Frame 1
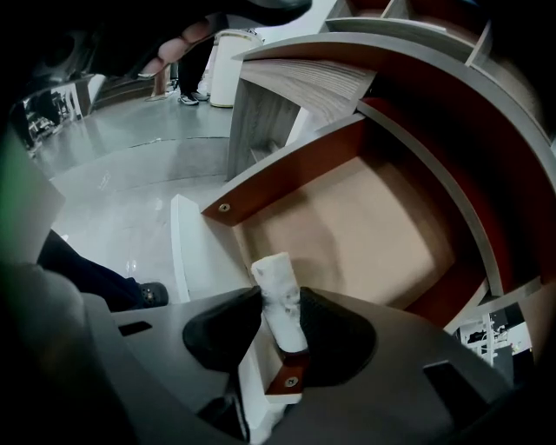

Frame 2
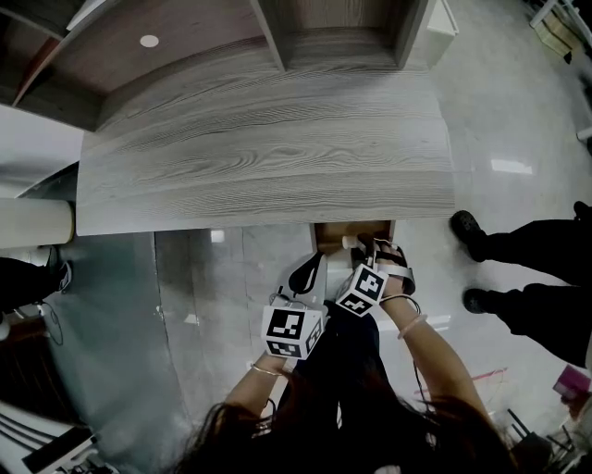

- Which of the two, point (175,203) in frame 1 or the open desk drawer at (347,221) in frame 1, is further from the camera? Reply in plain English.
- I'd go with the open desk drawer at (347,221) in frame 1.
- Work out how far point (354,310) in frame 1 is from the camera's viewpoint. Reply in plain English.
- Approximately 0.05 m.
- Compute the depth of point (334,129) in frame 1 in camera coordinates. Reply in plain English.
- I'd say 0.10 m.
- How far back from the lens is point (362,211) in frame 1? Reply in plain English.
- About 0.13 m from the camera.
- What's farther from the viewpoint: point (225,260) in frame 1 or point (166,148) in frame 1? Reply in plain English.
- The more distant is point (166,148) in frame 1.
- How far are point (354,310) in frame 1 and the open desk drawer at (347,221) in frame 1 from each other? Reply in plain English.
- I get 0.09 m.
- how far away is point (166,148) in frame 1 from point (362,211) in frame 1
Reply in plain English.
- Around 0.90 m.
